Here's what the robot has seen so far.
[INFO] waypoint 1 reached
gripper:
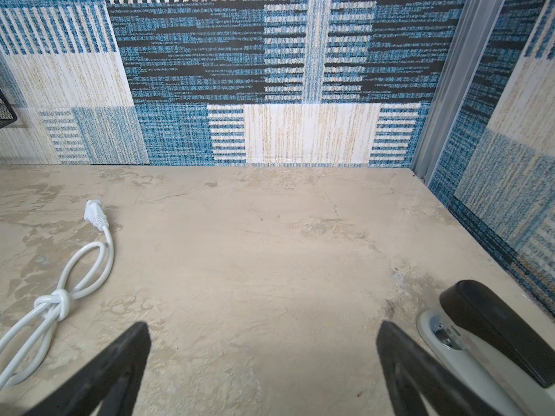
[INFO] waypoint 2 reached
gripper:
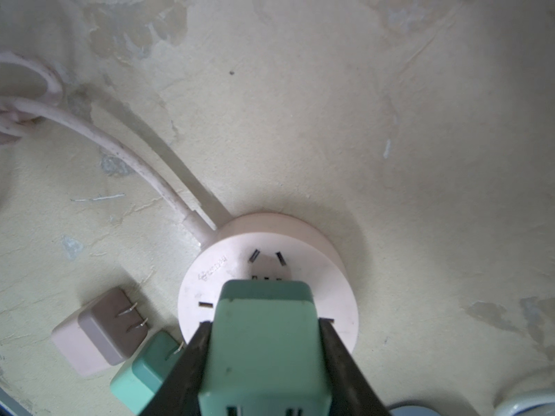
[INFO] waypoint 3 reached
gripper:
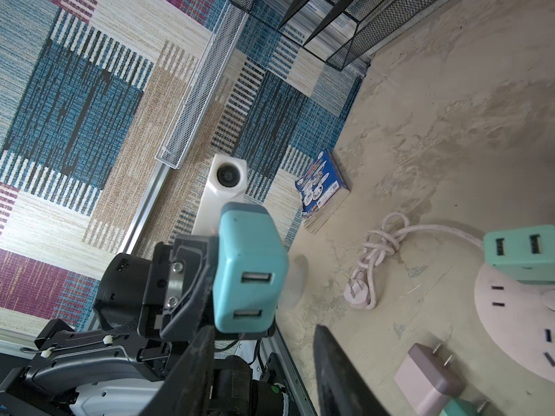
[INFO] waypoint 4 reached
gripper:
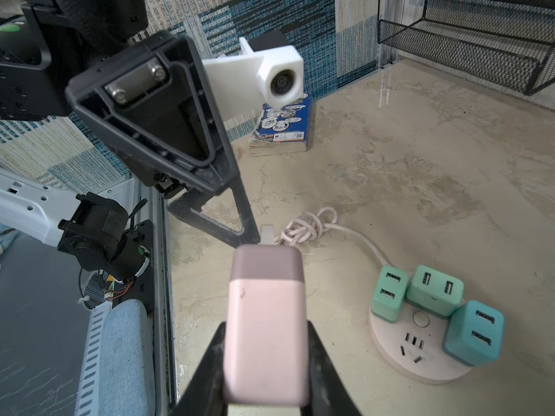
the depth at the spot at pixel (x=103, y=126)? 0.101 metres
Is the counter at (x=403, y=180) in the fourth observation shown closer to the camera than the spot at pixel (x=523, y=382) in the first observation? no
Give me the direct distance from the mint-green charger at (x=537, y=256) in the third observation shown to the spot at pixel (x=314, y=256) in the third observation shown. 0.387 metres
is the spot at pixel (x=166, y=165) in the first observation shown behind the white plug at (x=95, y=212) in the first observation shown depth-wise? yes
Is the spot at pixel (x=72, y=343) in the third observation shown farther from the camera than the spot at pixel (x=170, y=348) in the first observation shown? yes
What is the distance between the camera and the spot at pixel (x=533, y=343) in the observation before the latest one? 0.181 metres
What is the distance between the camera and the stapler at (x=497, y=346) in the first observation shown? 0.165 metres
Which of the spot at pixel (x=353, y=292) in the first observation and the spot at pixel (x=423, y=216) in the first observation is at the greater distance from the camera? the spot at pixel (x=423, y=216) in the first observation
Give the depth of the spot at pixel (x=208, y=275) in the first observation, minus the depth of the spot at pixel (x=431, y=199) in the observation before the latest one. -0.071 metres
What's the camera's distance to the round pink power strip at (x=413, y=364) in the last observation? 0.239 metres
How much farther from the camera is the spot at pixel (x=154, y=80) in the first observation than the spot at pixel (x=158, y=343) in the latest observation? 0.076 metres
